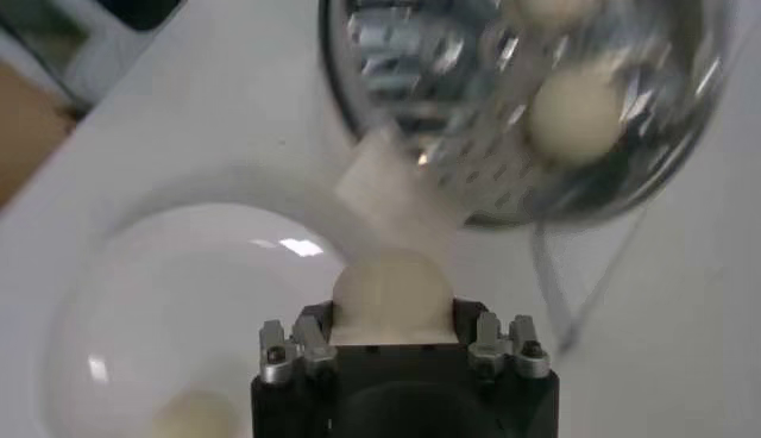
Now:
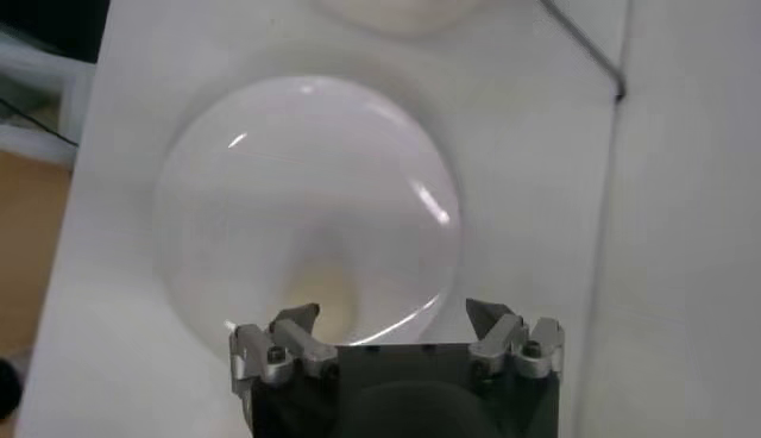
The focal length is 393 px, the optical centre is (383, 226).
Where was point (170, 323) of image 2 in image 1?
[54, 402]
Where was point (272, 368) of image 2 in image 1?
on the gripper
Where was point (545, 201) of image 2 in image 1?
hidden
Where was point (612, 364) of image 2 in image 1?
out of view
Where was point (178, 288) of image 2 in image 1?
[79, 373]
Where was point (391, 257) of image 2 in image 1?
hidden
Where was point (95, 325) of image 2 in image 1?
out of view
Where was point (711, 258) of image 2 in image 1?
out of view
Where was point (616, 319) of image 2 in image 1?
out of view
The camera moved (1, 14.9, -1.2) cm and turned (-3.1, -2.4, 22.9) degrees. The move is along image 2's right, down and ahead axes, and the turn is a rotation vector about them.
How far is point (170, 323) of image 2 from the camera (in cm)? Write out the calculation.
Match in image 1: (54, 402)
Lens distortion: small
Without the rotation = (54, 402) rotated by (3.1, 2.4, -22.9) degrees = (173, 476)
Disparity in y = 476 - 323 = 153 px
Pixels from centre = 476 - 226 = 250 px
Depth = (focal length * move down - pixels from centre * move ahead) / disparity = (393 * 14.9 - 250 * (-1.2)) / 153 = (5855.7 - (-300)) / 153 = 6155.7 / 153 = 40.2 cm
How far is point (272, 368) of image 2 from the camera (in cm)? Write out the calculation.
Match in image 1: it moves with the camera, so can't triangulate
Depth ~ 14.1 cm
